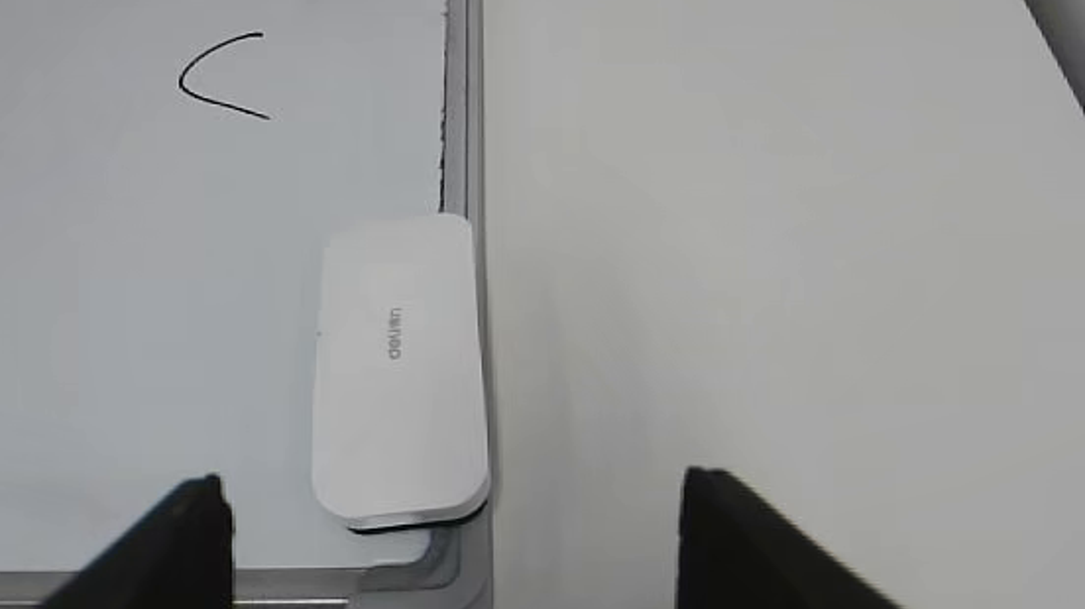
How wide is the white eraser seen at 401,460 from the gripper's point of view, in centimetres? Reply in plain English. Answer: Approximately 5.8 centimeters.
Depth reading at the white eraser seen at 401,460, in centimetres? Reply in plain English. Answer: Estimated at 31.7 centimeters.
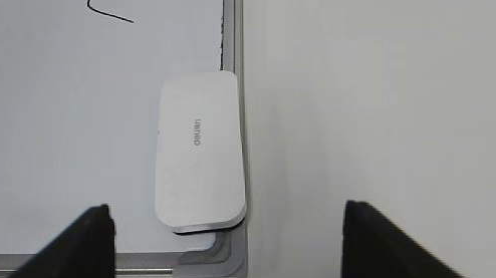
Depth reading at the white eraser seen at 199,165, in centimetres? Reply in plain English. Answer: Estimated at 33.0 centimeters.
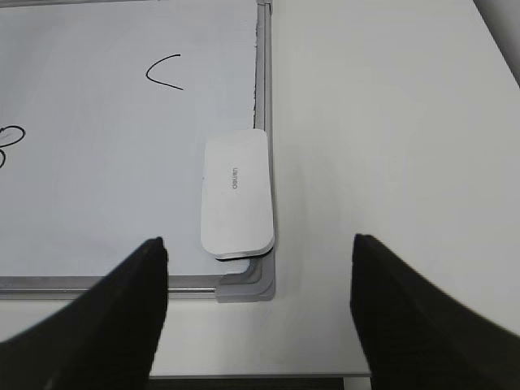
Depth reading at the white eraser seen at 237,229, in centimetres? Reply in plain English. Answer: Estimated at 31.8 centimeters.
